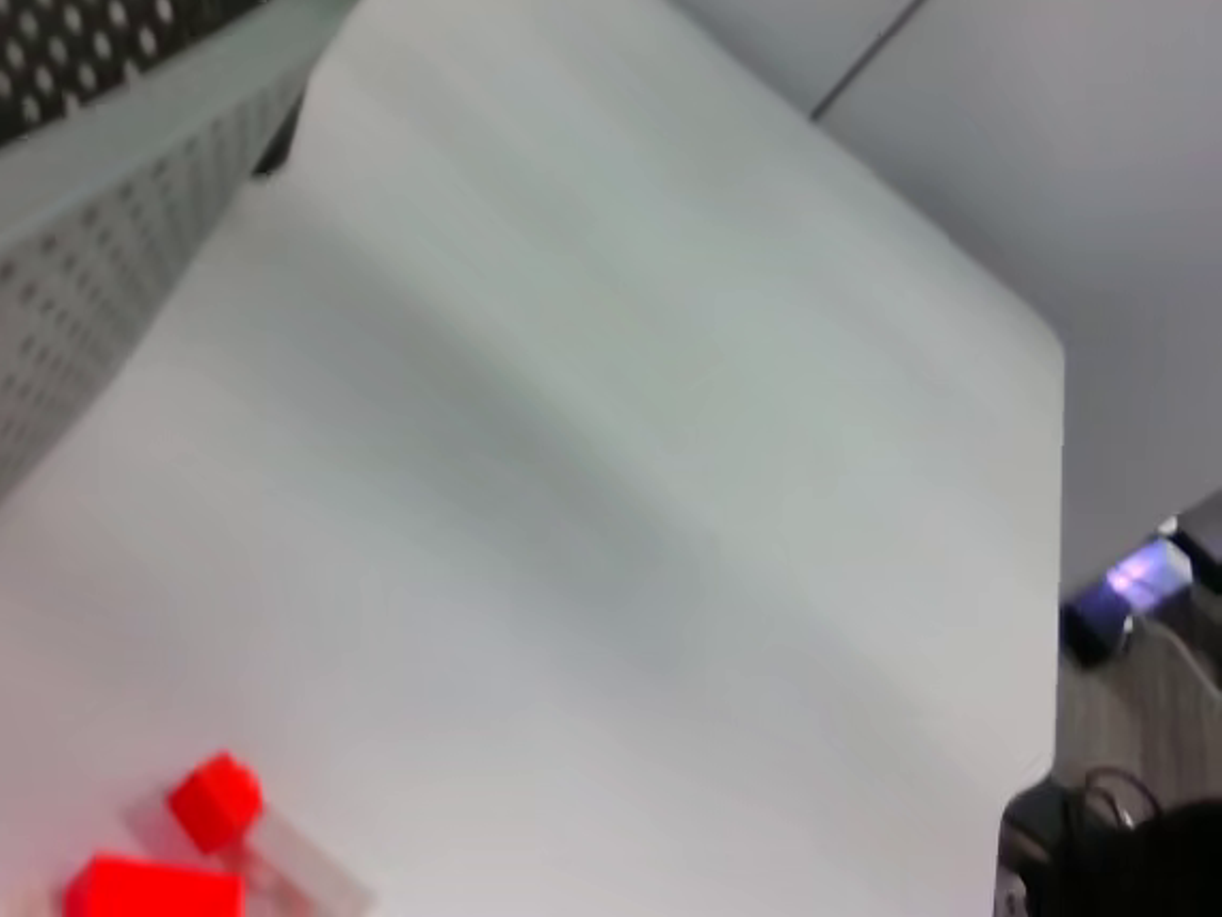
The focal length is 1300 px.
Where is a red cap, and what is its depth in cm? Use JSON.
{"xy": [216, 798], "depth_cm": 27.7}
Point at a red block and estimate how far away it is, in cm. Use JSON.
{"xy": [148, 892], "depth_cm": 25.7}
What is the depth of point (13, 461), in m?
0.267
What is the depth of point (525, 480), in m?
0.420
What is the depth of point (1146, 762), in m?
1.833
